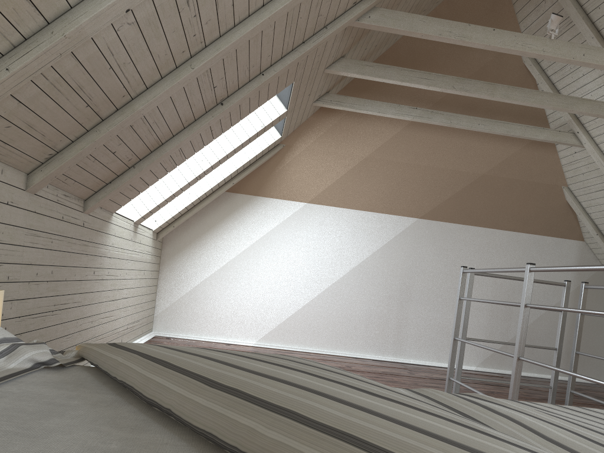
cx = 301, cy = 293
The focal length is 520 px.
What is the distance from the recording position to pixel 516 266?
15.5ft

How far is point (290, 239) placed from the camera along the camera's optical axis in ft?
14.8

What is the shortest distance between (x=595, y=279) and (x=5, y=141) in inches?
193

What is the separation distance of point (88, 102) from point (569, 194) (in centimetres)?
412

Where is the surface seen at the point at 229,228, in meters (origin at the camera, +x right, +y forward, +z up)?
(-0.62, 4.46, 0.56)

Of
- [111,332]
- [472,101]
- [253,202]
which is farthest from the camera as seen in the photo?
[253,202]

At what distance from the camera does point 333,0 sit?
219 centimetres

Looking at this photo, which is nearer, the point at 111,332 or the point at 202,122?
the point at 202,122

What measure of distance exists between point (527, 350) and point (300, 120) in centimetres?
291

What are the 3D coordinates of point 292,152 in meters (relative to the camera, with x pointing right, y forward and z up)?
(-0.08, 4.24, 1.16)

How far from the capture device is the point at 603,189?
13.4 ft

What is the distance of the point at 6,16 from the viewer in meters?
1.05

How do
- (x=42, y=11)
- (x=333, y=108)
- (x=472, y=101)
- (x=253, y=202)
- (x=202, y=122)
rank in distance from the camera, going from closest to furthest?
(x=42, y=11) < (x=202, y=122) < (x=333, y=108) < (x=472, y=101) < (x=253, y=202)

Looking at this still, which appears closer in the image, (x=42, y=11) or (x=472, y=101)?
(x=42, y=11)

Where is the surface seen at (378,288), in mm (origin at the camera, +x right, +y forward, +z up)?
(679, 4610, 46)

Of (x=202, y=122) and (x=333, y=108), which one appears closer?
(x=202, y=122)

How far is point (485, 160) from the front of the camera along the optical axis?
4.29m

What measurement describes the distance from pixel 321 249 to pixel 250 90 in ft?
7.46

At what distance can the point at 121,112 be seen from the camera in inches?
68.9

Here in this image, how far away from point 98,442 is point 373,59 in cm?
382

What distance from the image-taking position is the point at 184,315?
4450mm

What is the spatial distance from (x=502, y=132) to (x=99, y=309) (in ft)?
9.99

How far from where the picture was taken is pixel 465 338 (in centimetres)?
328
